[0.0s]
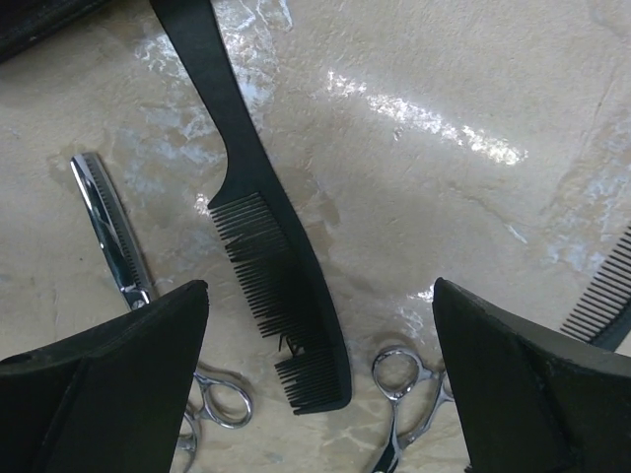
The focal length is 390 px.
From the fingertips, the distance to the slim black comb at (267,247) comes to 3.5 cm.
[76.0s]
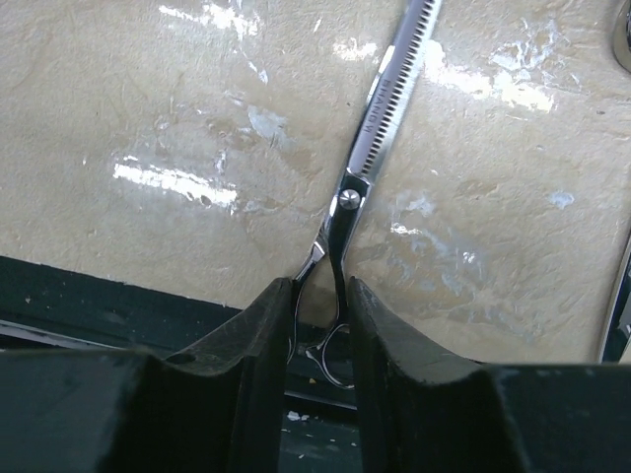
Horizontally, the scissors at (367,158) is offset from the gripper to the right.
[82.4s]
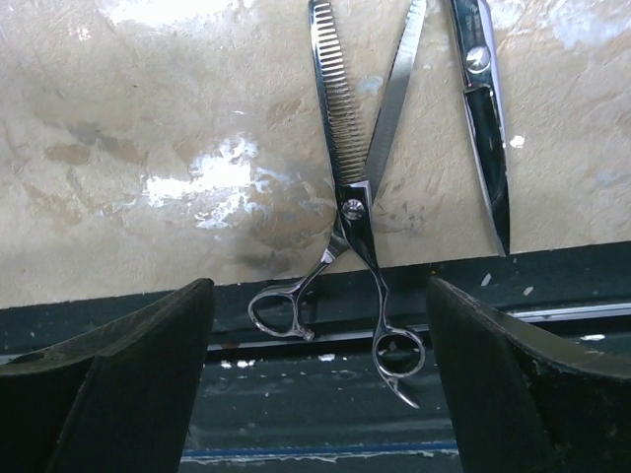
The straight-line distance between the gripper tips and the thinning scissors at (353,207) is 3.4 cm.
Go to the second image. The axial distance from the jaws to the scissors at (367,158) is 2.9 cm.
